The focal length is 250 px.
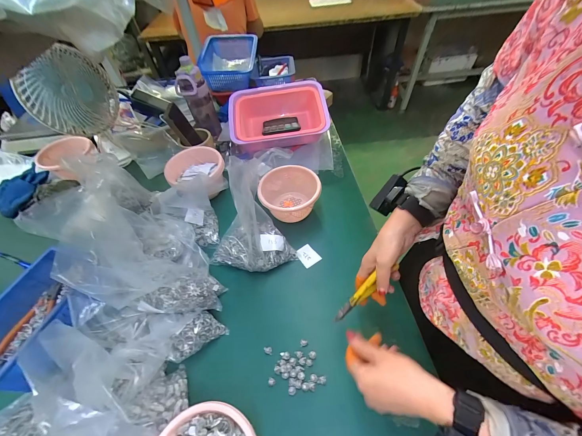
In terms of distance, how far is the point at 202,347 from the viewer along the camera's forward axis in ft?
1.524

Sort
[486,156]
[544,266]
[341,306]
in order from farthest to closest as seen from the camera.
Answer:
[341,306] > [486,156] > [544,266]

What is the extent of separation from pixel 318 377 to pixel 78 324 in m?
0.416

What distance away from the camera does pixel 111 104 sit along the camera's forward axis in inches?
29.59

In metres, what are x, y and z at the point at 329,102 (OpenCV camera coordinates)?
(0.155, -0.471, 1.008)

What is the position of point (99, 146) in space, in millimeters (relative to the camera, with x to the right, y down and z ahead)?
(-642, -238, 830)

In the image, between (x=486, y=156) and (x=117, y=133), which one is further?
(x=117, y=133)

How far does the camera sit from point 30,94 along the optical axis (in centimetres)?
59.5

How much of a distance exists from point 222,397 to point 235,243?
293mm

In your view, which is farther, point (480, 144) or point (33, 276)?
point (33, 276)

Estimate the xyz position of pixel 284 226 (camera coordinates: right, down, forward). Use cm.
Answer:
(-1.7, 2.1, 63.1)

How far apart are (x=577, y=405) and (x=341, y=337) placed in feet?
0.976

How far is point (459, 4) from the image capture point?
1.700m

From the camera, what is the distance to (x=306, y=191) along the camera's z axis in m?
0.687

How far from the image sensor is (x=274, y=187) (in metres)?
0.730

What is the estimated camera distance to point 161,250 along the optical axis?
1.764ft

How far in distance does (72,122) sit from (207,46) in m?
0.580

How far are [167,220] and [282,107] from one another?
55.5 centimetres

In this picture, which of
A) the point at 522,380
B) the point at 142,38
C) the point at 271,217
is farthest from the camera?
the point at 142,38

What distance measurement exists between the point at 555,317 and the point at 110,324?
575mm

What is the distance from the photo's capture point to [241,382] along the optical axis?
0.435 metres

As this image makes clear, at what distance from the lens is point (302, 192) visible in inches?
27.36

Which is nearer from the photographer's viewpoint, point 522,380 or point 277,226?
point 522,380
